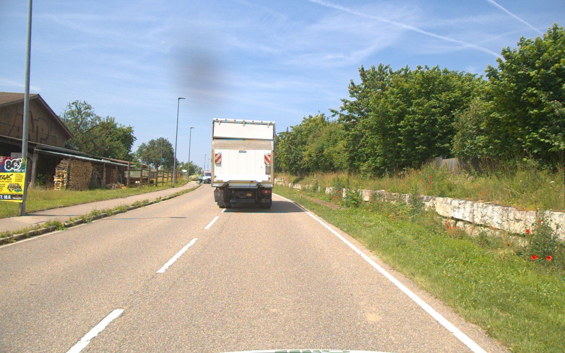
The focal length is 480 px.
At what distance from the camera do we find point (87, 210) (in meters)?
16.6

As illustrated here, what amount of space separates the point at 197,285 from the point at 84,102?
56.6m

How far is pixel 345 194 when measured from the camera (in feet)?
93.2

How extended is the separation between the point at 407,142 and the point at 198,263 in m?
15.9

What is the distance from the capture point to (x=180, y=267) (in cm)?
774

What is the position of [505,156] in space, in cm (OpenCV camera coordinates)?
(625, -46, 1356)

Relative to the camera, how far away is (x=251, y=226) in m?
14.1

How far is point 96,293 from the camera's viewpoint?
605 centimetres

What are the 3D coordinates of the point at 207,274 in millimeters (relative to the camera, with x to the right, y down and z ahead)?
(-1218, 1475, 7308)

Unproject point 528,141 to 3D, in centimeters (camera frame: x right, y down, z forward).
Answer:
(634, -81, 1248)

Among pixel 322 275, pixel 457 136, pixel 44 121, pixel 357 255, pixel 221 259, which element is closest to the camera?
pixel 322 275

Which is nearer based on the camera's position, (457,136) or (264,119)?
(457,136)

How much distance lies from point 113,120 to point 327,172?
39.7 metres

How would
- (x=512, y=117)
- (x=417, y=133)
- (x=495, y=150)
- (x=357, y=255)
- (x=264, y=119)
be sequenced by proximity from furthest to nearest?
(x=417, y=133), (x=264, y=119), (x=495, y=150), (x=512, y=117), (x=357, y=255)

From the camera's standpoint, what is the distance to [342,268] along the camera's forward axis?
7971mm

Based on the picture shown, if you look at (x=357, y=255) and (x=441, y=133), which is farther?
(x=441, y=133)

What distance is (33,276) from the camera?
6913mm

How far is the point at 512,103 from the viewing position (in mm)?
12798

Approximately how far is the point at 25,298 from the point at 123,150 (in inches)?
2234

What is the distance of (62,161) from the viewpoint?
30.7 meters

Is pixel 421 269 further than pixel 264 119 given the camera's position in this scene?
No

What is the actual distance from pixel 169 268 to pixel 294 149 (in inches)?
1757

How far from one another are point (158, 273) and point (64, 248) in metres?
3.27
